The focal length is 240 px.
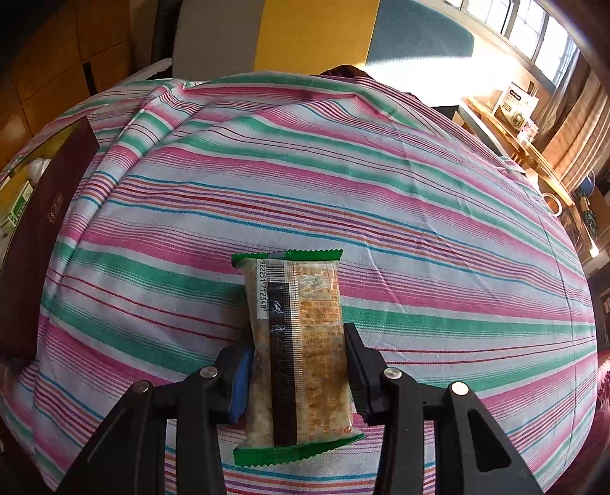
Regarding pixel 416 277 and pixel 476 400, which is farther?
pixel 416 277

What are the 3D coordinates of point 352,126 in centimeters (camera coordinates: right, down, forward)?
(6.5, -17.2, 24.7)

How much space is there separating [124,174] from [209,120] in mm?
113

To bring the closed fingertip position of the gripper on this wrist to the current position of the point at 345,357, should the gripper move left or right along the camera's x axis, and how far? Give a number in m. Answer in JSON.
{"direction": "right", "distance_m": 0.020}

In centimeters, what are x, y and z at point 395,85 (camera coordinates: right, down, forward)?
(33.4, -63.1, 58.2)

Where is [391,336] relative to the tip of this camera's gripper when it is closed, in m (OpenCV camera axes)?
(0.055, 0.007, 0.003)

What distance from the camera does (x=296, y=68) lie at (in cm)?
59.4

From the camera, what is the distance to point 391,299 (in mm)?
145

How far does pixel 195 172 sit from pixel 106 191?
9.5 centimetres

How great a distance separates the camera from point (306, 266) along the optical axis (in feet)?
0.389

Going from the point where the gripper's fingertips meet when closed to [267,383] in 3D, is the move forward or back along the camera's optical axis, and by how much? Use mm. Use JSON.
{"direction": "back", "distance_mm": 39}

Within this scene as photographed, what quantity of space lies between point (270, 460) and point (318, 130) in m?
0.284

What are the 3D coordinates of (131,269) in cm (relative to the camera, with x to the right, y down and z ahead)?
(-11.0, 0.2, 12.4)

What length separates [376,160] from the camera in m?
0.219

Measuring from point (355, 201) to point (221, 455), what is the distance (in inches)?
7.73

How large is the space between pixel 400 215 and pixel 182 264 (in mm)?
172

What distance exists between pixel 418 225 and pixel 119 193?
259 mm

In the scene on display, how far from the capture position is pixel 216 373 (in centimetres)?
7.5

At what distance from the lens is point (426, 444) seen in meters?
0.096

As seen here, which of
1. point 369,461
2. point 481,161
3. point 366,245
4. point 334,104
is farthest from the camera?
point 481,161

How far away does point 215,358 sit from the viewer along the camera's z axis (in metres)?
0.111

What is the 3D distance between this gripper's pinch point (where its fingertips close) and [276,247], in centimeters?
5.6

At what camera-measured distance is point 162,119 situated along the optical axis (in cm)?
21.0

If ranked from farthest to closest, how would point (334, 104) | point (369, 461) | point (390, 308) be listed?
point (334, 104) → point (390, 308) → point (369, 461)

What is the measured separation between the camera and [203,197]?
0.161m

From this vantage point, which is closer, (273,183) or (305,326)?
(305,326)
